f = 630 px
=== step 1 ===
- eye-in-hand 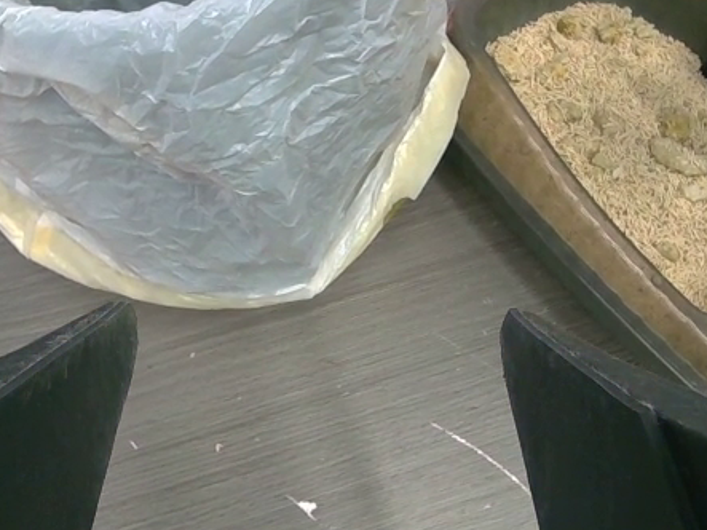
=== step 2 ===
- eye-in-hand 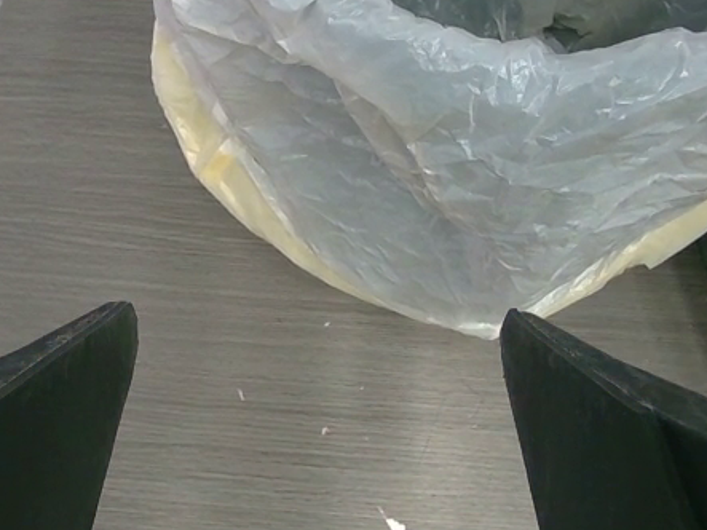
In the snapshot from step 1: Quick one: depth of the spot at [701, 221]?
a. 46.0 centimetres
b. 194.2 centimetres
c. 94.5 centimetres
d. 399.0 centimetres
a
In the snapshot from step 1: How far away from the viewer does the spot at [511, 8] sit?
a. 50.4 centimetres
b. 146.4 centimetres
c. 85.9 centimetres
a
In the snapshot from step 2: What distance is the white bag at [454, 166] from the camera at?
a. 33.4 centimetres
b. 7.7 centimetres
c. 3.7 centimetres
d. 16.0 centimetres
d
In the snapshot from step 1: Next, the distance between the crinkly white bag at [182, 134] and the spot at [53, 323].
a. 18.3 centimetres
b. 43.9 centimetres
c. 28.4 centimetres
c
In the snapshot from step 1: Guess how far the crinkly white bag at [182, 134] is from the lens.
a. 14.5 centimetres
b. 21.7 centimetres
b
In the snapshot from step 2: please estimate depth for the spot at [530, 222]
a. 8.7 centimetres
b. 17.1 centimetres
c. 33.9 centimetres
b
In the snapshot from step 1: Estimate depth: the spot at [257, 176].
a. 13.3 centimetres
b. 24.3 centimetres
b
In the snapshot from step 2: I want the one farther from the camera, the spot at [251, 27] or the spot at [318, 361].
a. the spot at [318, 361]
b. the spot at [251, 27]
a
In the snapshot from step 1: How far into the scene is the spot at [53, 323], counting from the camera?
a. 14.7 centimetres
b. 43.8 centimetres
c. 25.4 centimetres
b
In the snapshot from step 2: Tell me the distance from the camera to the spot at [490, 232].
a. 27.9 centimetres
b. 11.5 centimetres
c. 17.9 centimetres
c
